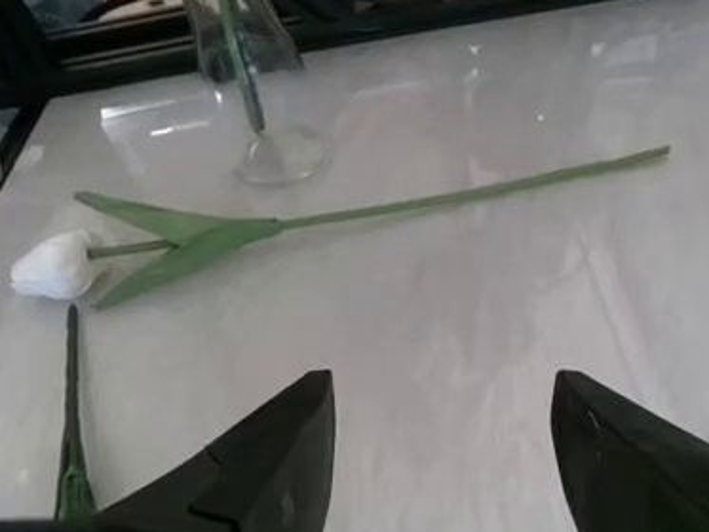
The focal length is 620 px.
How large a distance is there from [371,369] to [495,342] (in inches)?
2.03

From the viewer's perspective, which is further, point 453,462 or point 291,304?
point 291,304

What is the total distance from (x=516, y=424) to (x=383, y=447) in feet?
0.165

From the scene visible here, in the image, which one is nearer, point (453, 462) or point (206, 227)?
point (453, 462)

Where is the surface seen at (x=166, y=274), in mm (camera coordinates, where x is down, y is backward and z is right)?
(5, -305, -92)

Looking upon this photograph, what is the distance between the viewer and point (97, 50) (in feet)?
1.564

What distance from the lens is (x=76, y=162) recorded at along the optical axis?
0.402 meters

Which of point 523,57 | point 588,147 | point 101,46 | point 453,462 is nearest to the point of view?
point 453,462

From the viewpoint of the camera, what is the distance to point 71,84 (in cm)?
45.8

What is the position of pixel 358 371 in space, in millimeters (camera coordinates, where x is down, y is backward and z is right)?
(44, -251, 2)

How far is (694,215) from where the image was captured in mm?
268

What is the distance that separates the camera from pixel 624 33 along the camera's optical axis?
0.373m

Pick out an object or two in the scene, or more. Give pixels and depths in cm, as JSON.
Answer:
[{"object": "white tulip", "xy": [54, 266], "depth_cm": 29.7}]

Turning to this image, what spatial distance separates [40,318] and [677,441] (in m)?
0.310

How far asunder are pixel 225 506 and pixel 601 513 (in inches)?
2.07

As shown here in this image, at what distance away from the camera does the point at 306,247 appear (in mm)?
306

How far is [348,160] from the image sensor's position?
34.5cm

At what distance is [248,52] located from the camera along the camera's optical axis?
0.986 ft
